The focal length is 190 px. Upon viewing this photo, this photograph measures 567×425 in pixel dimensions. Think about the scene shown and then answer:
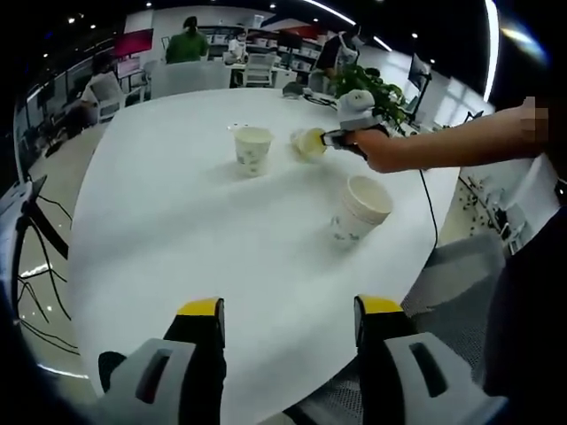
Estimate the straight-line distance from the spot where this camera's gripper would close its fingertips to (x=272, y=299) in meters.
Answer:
0.119

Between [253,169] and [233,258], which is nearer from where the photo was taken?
[233,258]

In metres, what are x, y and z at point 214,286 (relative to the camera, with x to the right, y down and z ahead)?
(-0.097, 0.095, 0.218)

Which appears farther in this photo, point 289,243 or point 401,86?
point 401,86

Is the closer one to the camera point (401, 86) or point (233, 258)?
point (233, 258)

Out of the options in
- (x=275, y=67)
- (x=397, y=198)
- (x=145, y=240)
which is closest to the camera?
(x=145, y=240)

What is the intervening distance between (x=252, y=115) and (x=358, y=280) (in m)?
0.635

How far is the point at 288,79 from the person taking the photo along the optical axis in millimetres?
2410

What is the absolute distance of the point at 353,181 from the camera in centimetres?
26.1

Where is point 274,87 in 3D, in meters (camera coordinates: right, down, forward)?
(-0.233, -1.977, 2.446)

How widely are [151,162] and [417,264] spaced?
63.8 cm

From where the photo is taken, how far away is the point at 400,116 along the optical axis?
26.32 inches

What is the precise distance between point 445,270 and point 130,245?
0.614 metres

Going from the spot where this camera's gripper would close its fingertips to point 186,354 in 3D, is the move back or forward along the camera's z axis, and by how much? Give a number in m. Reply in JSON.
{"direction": "back", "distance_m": 0.077}

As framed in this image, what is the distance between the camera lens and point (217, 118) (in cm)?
55.7

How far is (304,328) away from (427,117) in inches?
203.32

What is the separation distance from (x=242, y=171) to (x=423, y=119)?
4.987 m

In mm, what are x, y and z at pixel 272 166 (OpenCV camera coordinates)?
(-38, -109, 418)

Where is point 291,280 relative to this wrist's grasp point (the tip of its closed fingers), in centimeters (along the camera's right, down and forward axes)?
(0.6, 4.2, 12.5)

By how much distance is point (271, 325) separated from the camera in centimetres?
20.2

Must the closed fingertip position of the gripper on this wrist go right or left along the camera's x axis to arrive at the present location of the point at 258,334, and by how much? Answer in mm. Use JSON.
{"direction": "left", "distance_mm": 35}

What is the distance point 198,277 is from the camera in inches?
8.66

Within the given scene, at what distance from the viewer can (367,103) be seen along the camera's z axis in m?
0.263

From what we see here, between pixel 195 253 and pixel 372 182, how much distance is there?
0.285m

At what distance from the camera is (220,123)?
52.9 cm

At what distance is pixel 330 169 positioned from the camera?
1.521 ft

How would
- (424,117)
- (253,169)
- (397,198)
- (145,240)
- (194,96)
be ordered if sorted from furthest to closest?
(424,117), (194,96), (397,198), (253,169), (145,240)
